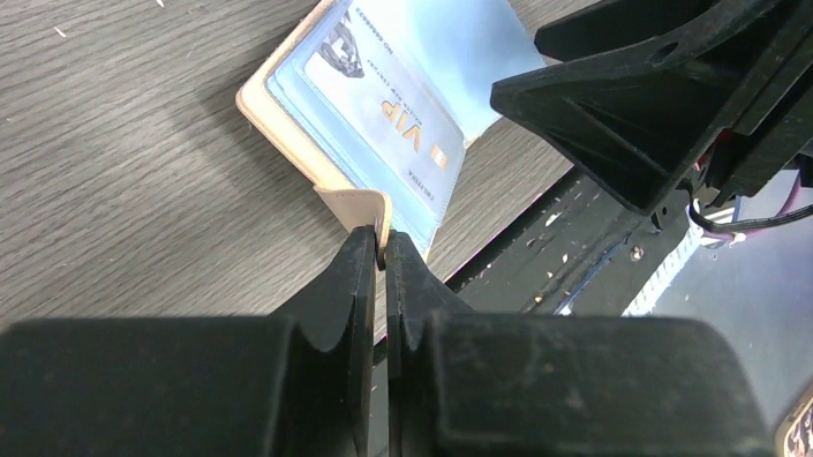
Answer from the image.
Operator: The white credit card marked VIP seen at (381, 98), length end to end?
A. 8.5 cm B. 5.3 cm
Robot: A
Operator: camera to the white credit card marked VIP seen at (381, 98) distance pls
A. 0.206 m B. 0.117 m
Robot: A
